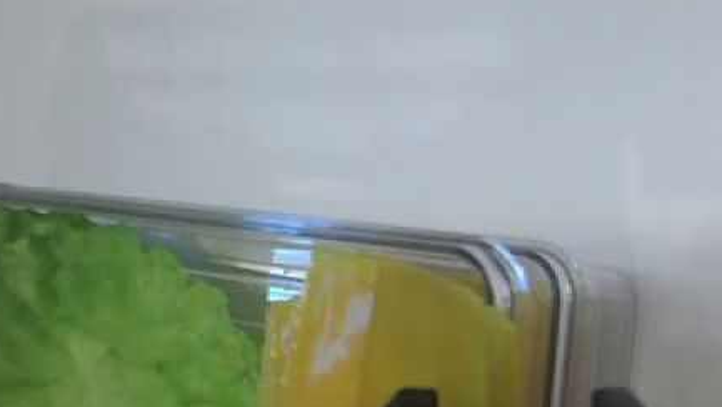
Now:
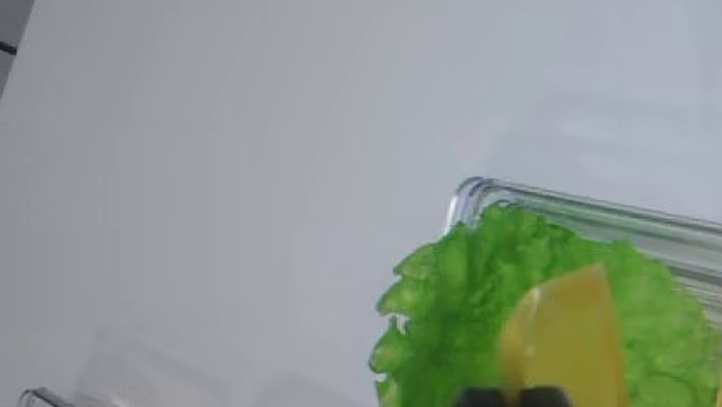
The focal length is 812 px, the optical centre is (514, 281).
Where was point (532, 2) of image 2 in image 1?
out of view
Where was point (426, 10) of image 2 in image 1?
out of view
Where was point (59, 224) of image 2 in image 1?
out of view
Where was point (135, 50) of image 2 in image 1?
out of view
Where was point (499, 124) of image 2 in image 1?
[47, 71]
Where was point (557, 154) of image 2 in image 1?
[110, 100]
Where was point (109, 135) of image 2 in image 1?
out of view
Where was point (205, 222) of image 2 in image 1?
out of view
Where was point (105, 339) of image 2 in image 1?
out of view
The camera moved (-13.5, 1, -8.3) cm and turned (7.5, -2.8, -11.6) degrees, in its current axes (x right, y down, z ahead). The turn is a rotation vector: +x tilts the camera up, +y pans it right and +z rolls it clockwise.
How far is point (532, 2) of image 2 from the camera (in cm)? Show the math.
Match in image 1: out of view, so can't triangulate
Depth ~ 40.9 cm
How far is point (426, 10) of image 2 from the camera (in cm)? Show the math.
Match in image 1: out of view, so can't triangulate
Depth ~ 44.5 cm
